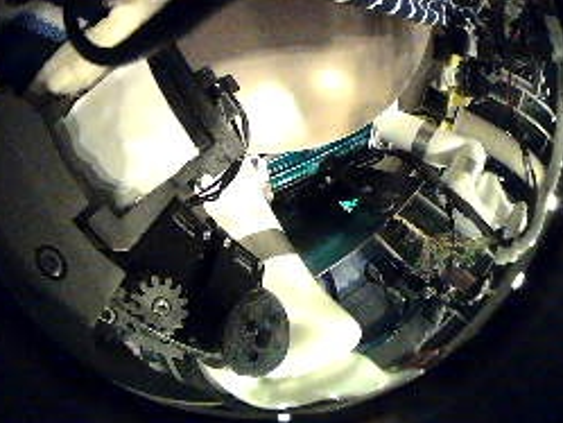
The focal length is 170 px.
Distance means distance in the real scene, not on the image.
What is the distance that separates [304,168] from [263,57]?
29.2cm

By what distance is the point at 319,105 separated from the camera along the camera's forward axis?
0.677ft

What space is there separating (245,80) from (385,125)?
430mm

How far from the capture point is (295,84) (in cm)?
16.4

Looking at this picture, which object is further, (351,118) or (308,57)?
(351,118)

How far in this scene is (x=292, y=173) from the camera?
0.393 metres

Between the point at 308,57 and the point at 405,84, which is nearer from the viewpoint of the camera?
the point at 308,57

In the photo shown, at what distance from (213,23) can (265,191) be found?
0.324m

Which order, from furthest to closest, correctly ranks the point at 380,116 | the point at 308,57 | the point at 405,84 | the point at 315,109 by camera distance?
the point at 380,116
the point at 405,84
the point at 315,109
the point at 308,57

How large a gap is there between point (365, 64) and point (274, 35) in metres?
0.172

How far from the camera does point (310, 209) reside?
0.469 m

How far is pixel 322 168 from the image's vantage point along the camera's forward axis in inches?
17.06

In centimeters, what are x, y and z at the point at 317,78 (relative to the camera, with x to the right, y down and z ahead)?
(5.3, -15.9, 16.9)

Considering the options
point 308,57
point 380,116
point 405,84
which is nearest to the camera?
point 308,57

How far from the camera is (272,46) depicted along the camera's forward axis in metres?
0.115

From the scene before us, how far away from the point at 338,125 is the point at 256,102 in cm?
15.8

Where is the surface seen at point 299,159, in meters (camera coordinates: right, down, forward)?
(0.041, -0.109, 0.371)

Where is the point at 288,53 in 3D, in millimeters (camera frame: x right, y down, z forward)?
(13, -161, 128)

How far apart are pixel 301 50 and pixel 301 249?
0.362m

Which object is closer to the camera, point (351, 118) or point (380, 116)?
point (351, 118)

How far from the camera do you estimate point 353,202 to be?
0.455 m

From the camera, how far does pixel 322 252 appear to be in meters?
0.371

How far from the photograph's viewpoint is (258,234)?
0.827 ft
